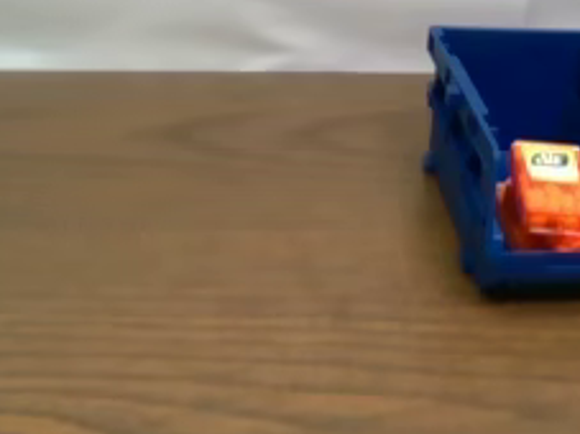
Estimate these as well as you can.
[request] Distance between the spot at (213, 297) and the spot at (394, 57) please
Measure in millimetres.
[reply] approx 281 mm
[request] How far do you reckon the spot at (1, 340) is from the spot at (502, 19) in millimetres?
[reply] Somewhere around 403 mm.
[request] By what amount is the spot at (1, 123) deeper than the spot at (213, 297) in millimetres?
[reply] by 143 mm
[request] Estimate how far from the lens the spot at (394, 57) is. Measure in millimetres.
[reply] Depth: 601 mm.
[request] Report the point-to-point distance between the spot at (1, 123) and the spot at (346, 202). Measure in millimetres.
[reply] About 231 mm, straight-line.
